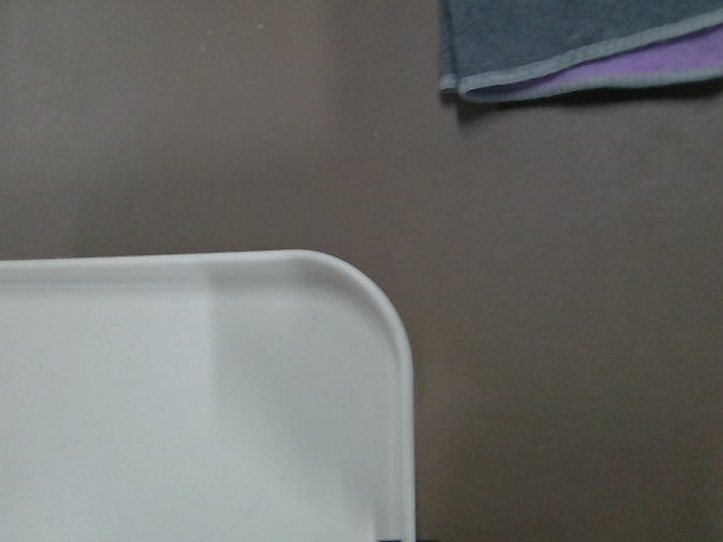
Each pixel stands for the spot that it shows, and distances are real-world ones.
Query: Distance of the spot at x=636, y=152 relative to the spot at x=343, y=273?
Result: about 0.135 m
Query: For this photo, is the spot at x=629, y=169 or the spot at x=153, y=484 closer to the camera?
Result: the spot at x=153, y=484
Query: Who's closer to the camera, the spot at x=42, y=255 or the spot at x=196, y=280?
Result: the spot at x=196, y=280
Query: Would you say the spot at x=343, y=273 sits under 0.08 m away from the camera? Reply YES or NO.
Result: NO
Query: How far off is the spot at x=636, y=152 from whoever took this picture?
Result: about 0.218 m
Query: Where along the depth axis is the spot at x=661, y=186, counting from the camera?
Result: about 0.214 m
Query: Between the spot at x=42, y=255 and the spot at x=153, y=484, how far is it?
Result: about 0.202 m
